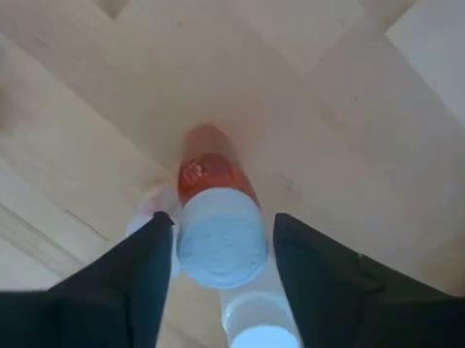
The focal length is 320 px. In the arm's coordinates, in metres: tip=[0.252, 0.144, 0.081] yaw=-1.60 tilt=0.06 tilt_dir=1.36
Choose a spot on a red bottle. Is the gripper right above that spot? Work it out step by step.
Red bottle: pixel (214, 207)
Going straight down, the gripper lands at: (224, 227)
Error right in the picture ≈ -0.003 m
Error up in the picture ≈ 0.007 m
Picture right, in the arm's axes = (cos(yaw), sin(yaw)) = (cos(-1.60), sin(-1.60)) = (-0.029, -1.000)
Picture up, in the arm's axes = (-sin(yaw), cos(yaw)) = (1.000, -0.029)
Move = error right × picture right + error up × picture up = -0.003 × (-0.029, -1.000) + 0.007 × (1.000, -0.029) = (0.007, 0.003) m
New position = tip + move = (0.252, 0.144) + (0.007, 0.003) = (0.259, 0.147) m
Distance to move = √(0.007² + 0.003²) = 0.008 m
Lined up (within 0.02 m)? 0.008 < 0.02, so yes
